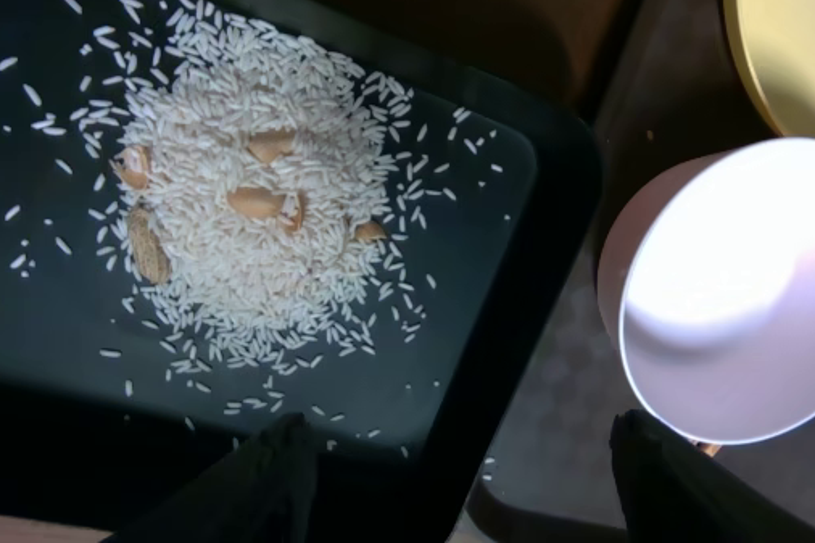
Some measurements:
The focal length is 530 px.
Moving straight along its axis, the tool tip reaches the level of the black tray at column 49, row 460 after 6 cm.
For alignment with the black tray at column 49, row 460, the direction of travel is left.
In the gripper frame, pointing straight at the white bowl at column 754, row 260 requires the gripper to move down.
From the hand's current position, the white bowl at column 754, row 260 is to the right.
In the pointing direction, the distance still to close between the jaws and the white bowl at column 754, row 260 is 14 cm.
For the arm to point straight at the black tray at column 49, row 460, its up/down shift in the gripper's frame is 8 cm down.
